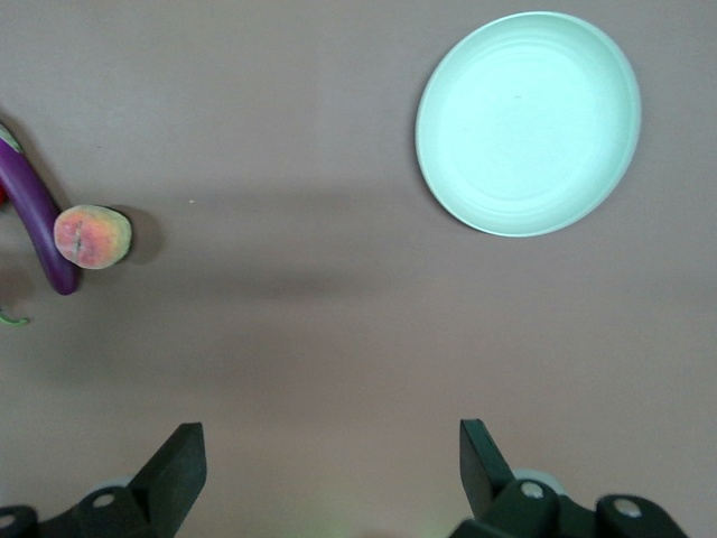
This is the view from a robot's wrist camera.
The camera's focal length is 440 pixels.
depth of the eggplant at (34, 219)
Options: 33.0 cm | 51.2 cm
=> 51.2 cm
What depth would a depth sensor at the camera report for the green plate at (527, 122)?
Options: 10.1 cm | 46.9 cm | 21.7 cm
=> 46.9 cm
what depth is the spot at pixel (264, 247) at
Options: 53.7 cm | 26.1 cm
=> 53.7 cm
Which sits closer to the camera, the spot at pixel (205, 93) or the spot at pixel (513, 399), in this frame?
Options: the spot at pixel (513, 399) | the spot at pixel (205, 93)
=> the spot at pixel (205, 93)
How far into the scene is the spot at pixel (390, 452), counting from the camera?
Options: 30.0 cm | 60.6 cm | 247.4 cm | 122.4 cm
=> 60.6 cm
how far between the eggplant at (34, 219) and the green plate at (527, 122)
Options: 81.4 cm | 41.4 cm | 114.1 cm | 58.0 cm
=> 58.0 cm
